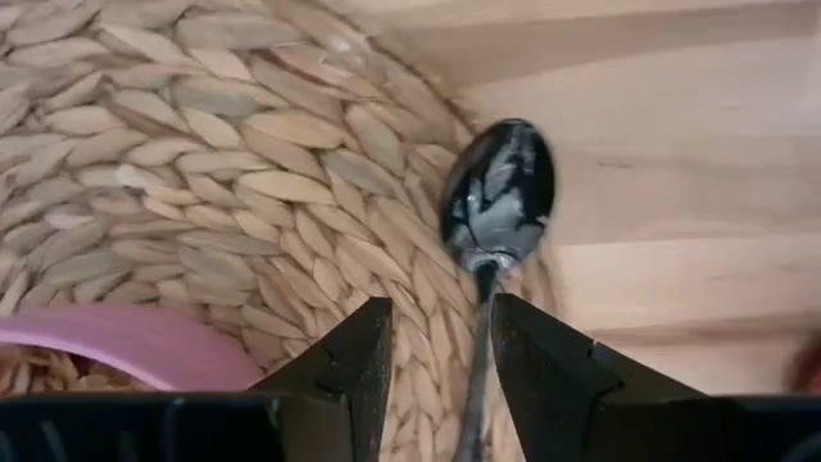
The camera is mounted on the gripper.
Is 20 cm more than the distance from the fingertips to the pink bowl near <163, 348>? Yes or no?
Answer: Yes.
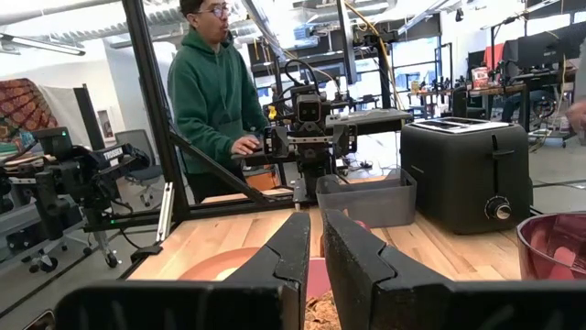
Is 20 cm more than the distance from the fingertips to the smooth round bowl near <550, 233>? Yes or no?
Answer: No.
